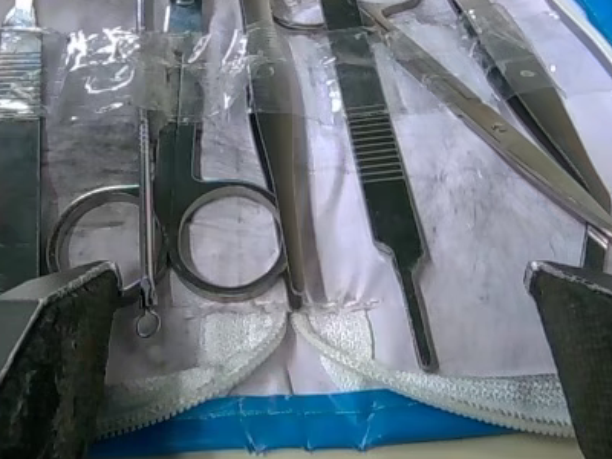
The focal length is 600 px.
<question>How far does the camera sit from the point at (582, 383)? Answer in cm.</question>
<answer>roughly 8.9cm</answer>
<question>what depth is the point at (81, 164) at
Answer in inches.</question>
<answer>roughly 4.5in</answer>
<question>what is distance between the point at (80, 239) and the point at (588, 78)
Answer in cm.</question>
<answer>roughly 11.9cm</answer>
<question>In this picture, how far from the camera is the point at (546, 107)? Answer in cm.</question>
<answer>roughly 13.4cm</answer>
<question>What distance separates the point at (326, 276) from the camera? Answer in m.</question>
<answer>roughly 0.105m</answer>
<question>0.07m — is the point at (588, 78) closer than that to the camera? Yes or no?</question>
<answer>no</answer>
